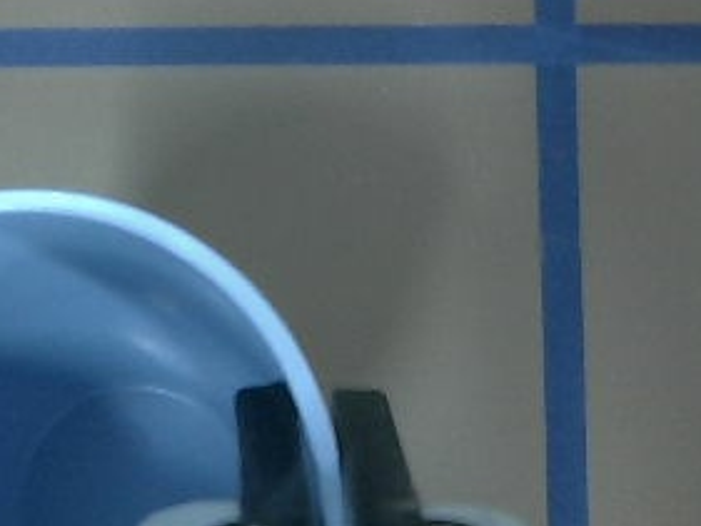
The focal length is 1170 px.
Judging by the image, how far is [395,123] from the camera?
0.288 metres

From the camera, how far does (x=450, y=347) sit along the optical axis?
0.950ft

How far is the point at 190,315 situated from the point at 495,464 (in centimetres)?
12.4

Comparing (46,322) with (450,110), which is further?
(450,110)

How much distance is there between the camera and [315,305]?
0.943 feet

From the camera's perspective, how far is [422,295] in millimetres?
289

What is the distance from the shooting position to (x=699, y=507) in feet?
0.963

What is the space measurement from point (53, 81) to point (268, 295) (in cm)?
7.5

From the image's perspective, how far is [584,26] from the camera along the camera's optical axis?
0.952 ft

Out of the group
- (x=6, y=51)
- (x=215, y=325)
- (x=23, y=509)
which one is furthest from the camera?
(x=6, y=51)

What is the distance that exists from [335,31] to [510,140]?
51 millimetres

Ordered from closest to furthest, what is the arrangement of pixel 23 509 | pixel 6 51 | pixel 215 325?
pixel 215 325, pixel 23 509, pixel 6 51

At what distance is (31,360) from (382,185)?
0.110 metres

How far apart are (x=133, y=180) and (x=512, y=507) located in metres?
0.121

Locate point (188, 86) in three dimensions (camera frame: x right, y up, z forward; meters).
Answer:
(-0.040, 0.044, 0.285)

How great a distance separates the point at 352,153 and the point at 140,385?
85 mm

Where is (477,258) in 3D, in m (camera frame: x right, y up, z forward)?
(0.031, 0.001, 0.290)

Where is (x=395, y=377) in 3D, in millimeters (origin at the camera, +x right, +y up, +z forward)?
(11, -28, 289)

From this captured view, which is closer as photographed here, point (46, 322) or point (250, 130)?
point (46, 322)

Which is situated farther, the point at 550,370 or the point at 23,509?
the point at 550,370

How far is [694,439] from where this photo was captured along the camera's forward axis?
293mm

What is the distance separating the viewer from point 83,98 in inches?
11.15

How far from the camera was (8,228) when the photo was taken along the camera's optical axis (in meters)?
0.157
